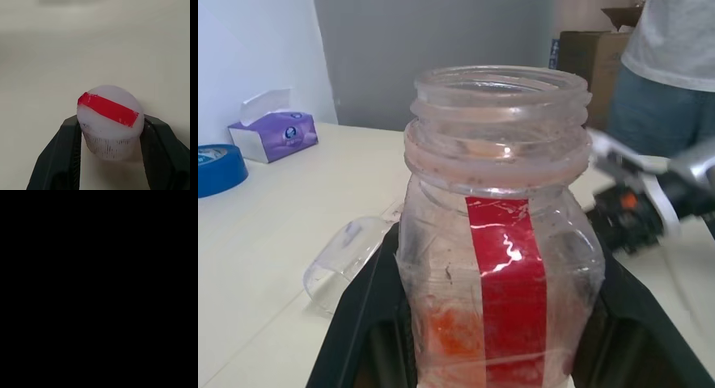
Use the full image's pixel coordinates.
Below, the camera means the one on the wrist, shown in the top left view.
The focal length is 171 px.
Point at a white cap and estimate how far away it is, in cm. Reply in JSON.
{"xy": [110, 122], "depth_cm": 7.5}
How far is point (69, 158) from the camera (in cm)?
6.2
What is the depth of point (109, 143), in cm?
7.7
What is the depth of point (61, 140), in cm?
6.9
